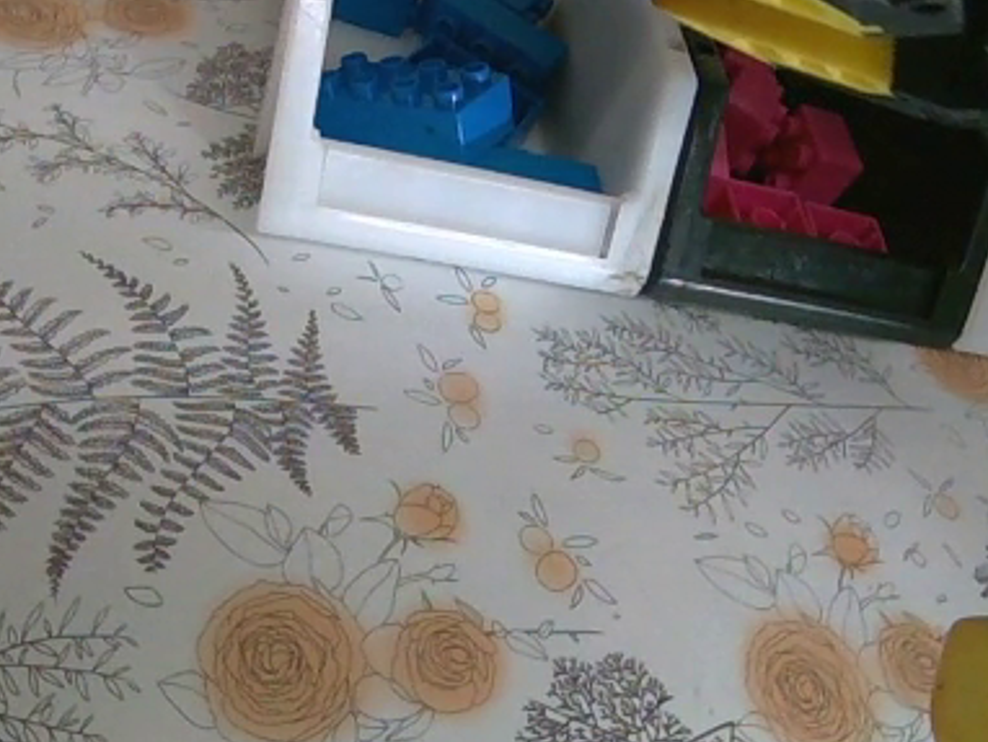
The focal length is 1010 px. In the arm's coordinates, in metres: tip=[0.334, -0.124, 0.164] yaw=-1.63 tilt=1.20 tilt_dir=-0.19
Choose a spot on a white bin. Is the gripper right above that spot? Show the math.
White bin: pixel (453, 221)
Spot straight below the gripper: below the image
Offset right in the image ≈ 0.044 m
Offset up in the image ≈ 0.180 m
Image right, in the arm's axes = (cos(yaw), sin(yaw)) = (cos(-1.63), sin(-1.63)) = (-0.059, -0.998)
Image up, in the arm's axes = (-sin(yaw), cos(yaw)) = (0.998, -0.059)
Move = offset right × image right + offset up × image up = 0.044 × (-0.059, -0.998) + 0.180 × (0.998, -0.059) = (0.177, -0.055) m
Goal = tip + move = (0.334, -0.124) + (0.177, -0.055) = (0.511, -0.179) m
Length of the move = √(0.177² + (-0.055)²) = 0.185 m
Lined up (within 0.02 m)? 0.185 ≥ 0.02, so no
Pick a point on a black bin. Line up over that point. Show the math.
Black bin: pixel (818, 280)
Spot straight below the gripper: below the image
Offset right in the image ≈ 0.170 m
Offset up in the image ≈ 0.187 m
Image right, in the arm's axes = (cos(yaw), sin(yaw)) = (cos(-1.63), sin(-1.63)) = (-0.059, -0.998)
Image up, in the arm's axes = (-sin(yaw), cos(yaw)) = (0.998, -0.059)
Move = offset right × image right + offset up × image up = 0.170 × (-0.059, -0.998) + 0.187 × (0.998, -0.059) = (0.177, -0.181) m
Goal = tip + move = (0.334, -0.124) + (0.177, -0.181) = (0.511, -0.305) m
Length of the move = √(0.177² + (-0.181)²) = 0.253 m
Lined up before moving (within 0.02 m)? 0.253 ≥ 0.02, so no
